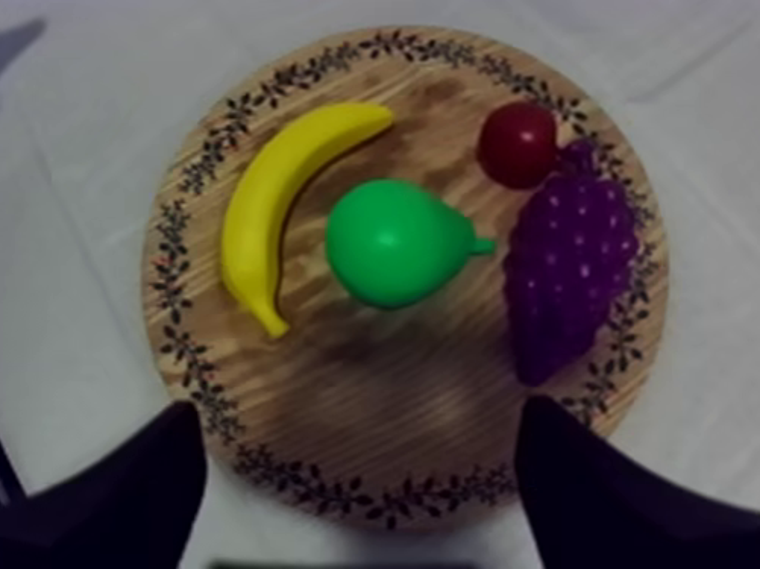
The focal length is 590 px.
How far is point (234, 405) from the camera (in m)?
0.308
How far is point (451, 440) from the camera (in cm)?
29.7
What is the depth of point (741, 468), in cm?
28.7
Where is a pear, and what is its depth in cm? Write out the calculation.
Pixel: (396, 242)
Edge pixels: (360, 184), (436, 290)
Span in the image = √((436 - 360)² + (290 - 184)²) = 130 px
Actual span ≈ 6.4 cm
Depth = focal length × actual span / span in the image = 590 × 6.4 / 130 = 29.0 cm
